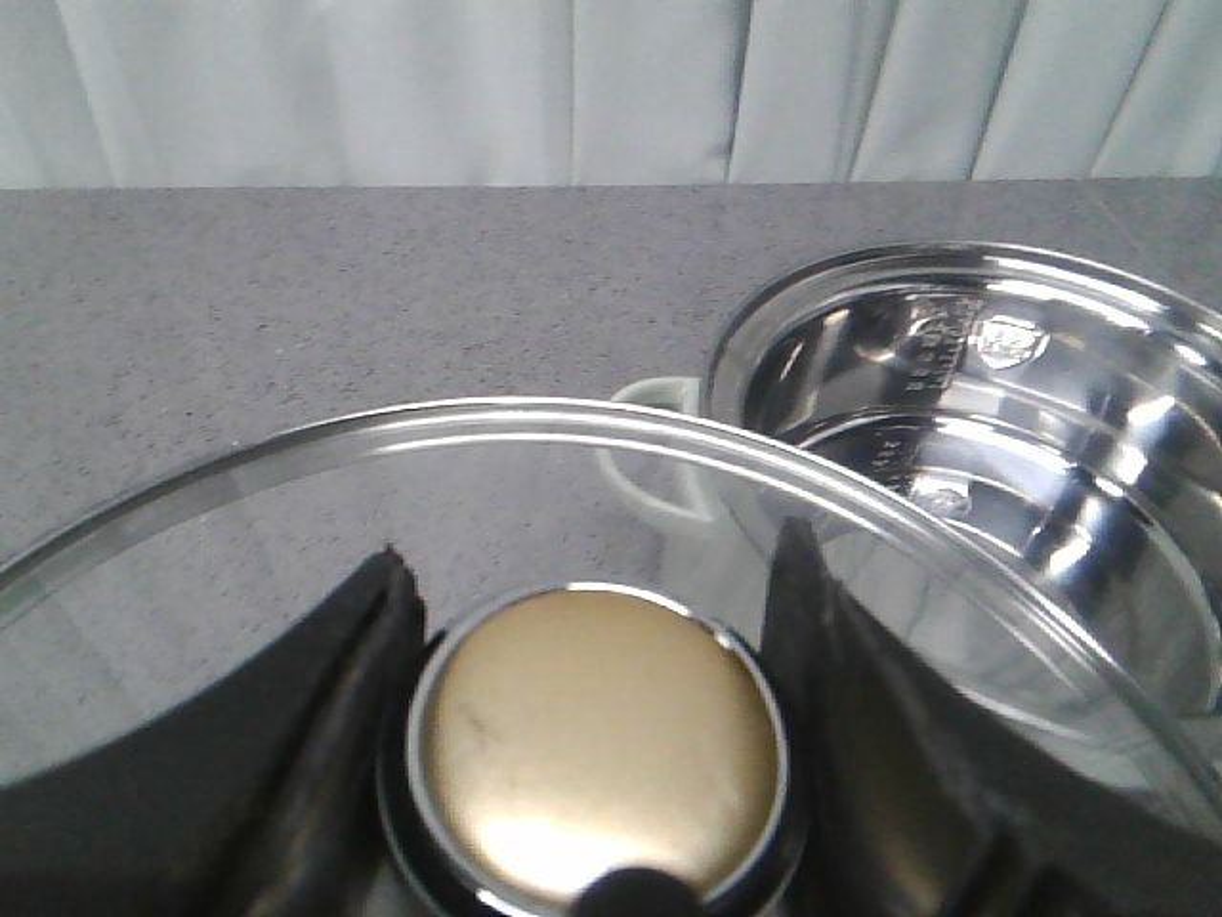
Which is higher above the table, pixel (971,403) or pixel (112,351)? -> pixel (971,403)
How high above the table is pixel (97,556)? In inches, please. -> about 8.8 in
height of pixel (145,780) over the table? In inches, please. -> about 11.4 in
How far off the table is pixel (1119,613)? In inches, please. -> about 1.2 in
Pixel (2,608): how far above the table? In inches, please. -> about 8.9 in
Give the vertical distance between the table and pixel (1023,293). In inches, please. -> about 4.8 in
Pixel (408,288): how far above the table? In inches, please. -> about 0.0 in
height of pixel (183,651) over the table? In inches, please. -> about 0.7 in
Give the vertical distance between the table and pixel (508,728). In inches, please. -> about 10.6 in
